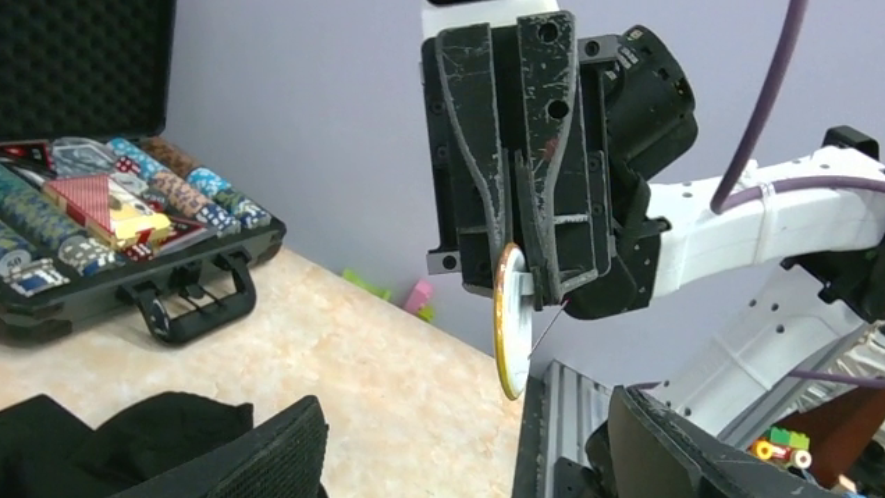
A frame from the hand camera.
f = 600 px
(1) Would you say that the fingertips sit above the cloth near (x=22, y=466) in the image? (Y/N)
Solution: Y
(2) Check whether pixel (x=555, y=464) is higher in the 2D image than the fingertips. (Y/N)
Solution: N
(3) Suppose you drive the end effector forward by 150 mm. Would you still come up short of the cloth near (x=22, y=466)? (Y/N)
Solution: N
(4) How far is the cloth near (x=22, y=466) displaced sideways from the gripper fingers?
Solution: 27.3 cm to the left
